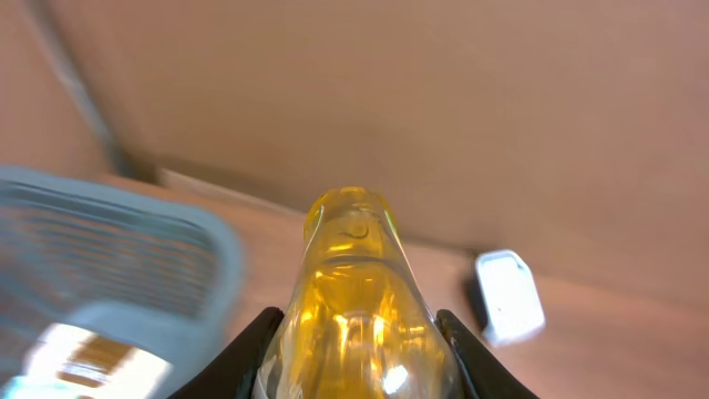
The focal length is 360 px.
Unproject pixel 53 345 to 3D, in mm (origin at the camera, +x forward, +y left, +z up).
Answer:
(462, 393, -188)

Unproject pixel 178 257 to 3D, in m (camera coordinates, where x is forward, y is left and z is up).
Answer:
(0.393, 0.195, -0.063)

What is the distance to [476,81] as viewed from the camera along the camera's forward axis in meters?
0.44

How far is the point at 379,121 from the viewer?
0.51m

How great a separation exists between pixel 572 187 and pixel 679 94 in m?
0.17

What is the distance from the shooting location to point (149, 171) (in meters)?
0.71

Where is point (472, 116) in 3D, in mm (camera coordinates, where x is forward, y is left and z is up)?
(474, -153, 110)

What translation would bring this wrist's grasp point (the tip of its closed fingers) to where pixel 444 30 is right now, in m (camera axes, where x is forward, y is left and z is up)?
(0.301, -0.099, 0.222)

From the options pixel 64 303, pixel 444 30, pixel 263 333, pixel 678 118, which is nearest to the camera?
pixel 263 333

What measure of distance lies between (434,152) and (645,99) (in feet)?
0.84

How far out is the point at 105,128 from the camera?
64.0cm

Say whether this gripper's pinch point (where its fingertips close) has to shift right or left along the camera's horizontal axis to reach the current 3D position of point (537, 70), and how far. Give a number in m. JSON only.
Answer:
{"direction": "right", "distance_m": 0.210}

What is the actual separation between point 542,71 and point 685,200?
1.055 feet

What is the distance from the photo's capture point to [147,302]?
0.50m

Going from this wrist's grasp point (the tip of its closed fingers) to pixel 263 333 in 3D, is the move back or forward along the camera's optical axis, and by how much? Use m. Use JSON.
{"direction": "back", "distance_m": 0.019}

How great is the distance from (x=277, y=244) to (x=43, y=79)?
440 millimetres

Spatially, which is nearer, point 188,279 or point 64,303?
point 188,279

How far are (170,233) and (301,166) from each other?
0.29m

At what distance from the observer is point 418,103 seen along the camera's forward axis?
0.47 metres

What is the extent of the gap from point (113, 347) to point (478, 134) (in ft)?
1.87

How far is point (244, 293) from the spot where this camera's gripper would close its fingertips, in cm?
54.7

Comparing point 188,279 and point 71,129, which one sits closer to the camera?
point 188,279

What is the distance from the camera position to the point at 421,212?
2.136 feet

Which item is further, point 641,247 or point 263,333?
point 641,247

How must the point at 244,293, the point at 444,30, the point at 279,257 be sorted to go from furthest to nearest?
the point at 279,257 → the point at 244,293 → the point at 444,30

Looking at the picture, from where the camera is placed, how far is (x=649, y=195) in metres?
0.53

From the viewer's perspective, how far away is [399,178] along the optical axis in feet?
1.95
